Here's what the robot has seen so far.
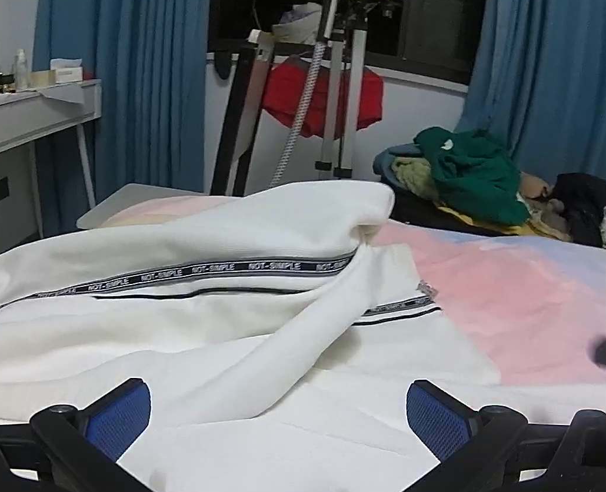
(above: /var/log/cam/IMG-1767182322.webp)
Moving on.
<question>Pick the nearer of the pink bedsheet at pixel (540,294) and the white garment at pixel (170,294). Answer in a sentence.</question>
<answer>The closer one is the white garment.</answer>
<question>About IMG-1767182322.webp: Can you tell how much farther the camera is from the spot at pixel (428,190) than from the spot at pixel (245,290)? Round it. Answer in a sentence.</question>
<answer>It's 42 in deeper.</answer>
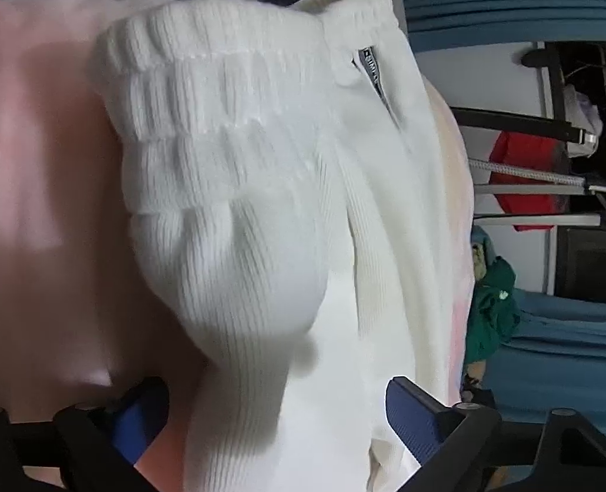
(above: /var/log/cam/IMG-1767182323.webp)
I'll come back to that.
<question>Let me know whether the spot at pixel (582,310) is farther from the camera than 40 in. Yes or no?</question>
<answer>Yes.</answer>
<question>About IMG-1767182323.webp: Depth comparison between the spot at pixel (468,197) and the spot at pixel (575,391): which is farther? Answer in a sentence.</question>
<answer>The spot at pixel (575,391) lies farther out.</answer>
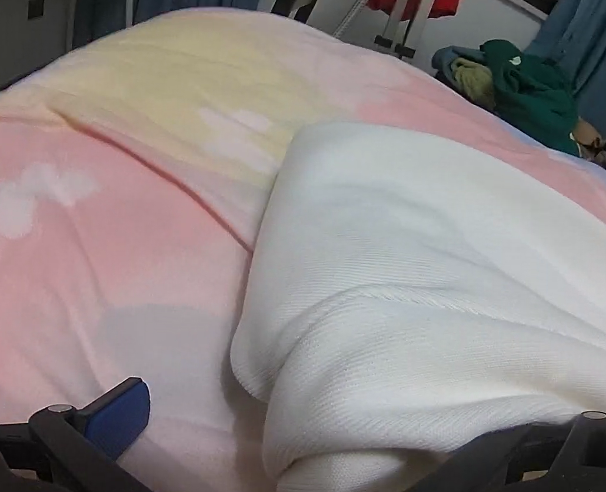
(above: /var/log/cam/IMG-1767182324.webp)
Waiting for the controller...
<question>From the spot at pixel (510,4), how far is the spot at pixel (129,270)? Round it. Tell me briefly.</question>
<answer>~71 in</answer>
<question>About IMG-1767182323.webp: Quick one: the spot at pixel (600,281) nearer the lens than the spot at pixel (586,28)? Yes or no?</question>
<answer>No.</answer>
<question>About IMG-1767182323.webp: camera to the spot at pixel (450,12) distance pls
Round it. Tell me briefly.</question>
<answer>Somewhere near 63 in.</answer>
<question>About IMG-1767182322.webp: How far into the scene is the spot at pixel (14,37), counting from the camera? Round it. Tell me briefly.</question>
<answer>Depth: 61 in.</answer>
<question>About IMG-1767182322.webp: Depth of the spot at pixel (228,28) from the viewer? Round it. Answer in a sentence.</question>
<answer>That's 79 in.</answer>
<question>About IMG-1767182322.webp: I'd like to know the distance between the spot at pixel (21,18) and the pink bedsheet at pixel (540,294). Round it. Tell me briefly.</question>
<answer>Around 89 in, point to point.</answer>
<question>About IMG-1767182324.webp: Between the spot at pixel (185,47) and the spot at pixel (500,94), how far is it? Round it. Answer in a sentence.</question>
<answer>It's about 42 in.</answer>
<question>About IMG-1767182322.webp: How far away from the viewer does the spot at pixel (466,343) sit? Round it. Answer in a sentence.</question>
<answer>The spot at pixel (466,343) sits about 17 in away.</answer>
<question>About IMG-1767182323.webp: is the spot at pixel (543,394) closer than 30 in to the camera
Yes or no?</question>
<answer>No.</answer>
